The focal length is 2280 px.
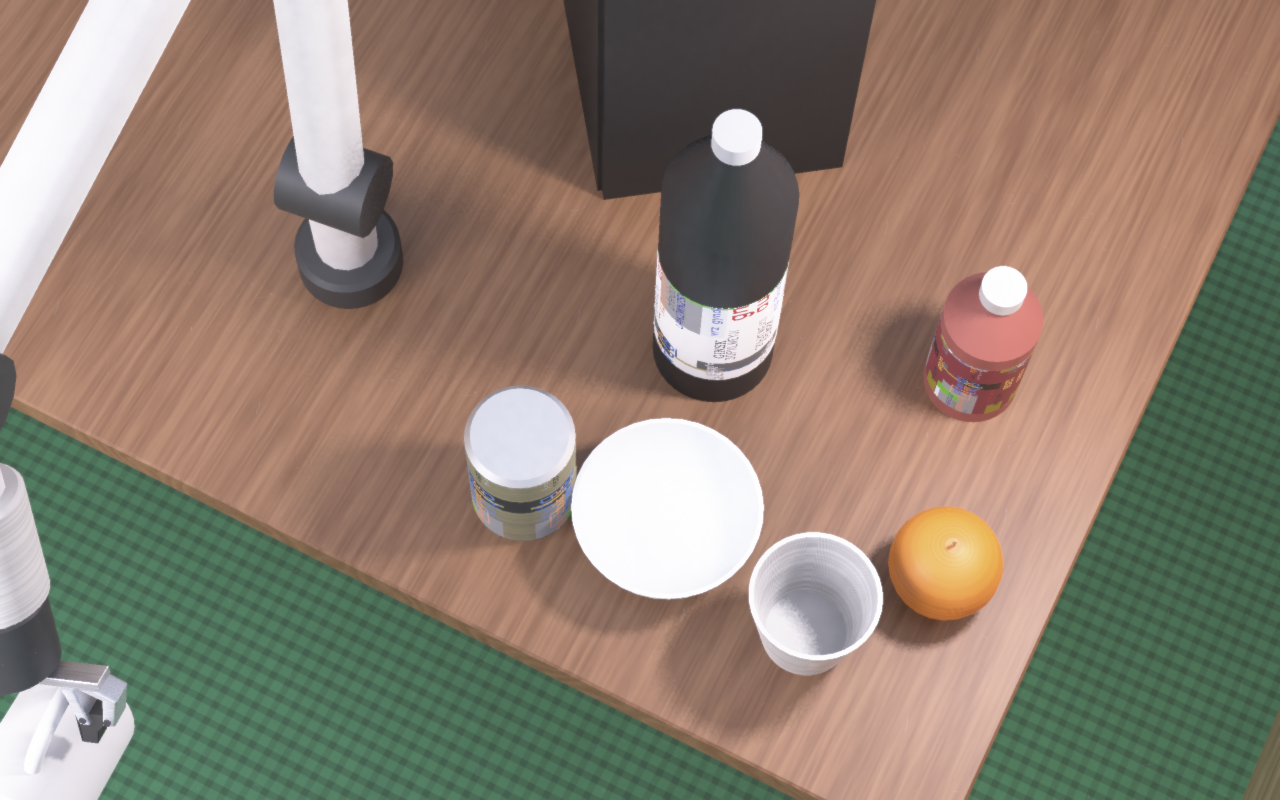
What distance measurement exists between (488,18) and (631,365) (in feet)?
1.033

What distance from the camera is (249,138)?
1726 mm

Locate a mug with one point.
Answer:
(55, 749)

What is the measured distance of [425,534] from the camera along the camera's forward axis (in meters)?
1.602

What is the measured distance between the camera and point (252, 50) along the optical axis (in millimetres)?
1757

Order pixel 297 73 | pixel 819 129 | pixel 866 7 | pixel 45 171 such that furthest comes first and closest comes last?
pixel 819 129 > pixel 866 7 > pixel 297 73 > pixel 45 171

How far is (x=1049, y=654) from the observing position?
223.1 cm

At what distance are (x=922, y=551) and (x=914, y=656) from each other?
0.085 meters

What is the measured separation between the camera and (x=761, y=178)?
140.6cm

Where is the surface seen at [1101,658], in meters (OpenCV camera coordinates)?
(0.450, 0.252, 2.230)

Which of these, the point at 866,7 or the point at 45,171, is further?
the point at 866,7

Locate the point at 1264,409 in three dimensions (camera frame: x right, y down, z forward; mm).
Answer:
(639, 10, 2339)

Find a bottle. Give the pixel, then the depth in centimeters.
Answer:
(982,345), 154.3 centimeters

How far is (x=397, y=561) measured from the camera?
1.594 meters

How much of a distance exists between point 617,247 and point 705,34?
0.737ft

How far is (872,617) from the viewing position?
1.508 meters

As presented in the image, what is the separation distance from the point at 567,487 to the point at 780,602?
170 millimetres

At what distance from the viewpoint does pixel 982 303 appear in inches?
60.11

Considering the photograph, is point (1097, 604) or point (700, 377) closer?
point (700, 377)
